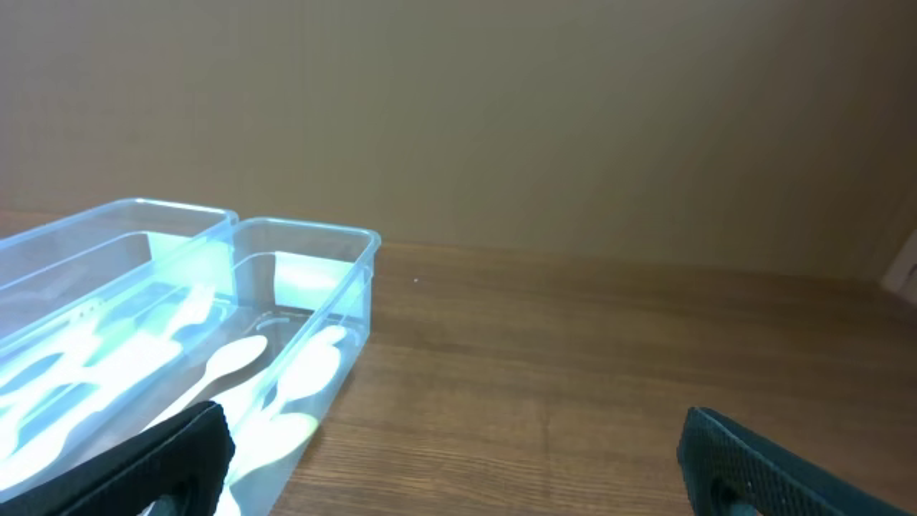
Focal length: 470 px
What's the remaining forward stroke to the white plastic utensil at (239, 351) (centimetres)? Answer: 25.2
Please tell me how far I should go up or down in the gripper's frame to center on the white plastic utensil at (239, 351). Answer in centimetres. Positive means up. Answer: -16.7
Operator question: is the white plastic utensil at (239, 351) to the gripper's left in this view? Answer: Yes
